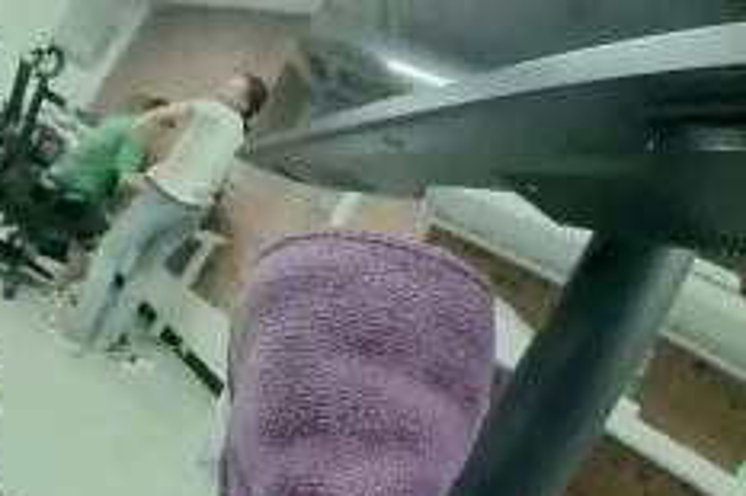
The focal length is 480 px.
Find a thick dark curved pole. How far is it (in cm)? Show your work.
Position in the image: (593, 347)
Opposite edges: (522, 362), (608, 412)
Size in pixels = sqrt((608 - 522)**2 + (412 - 362)**2) = 99 px
Real size ~ 4.5 cm
Distance from the camera = focal length * real size / size in pixels = 480 * 4.5 / 99 = 21.8 cm
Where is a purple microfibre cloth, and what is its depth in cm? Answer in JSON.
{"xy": [366, 340], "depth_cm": 10.6}
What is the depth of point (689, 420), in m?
1.61
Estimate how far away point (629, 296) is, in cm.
20.0
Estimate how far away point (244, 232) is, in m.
3.04
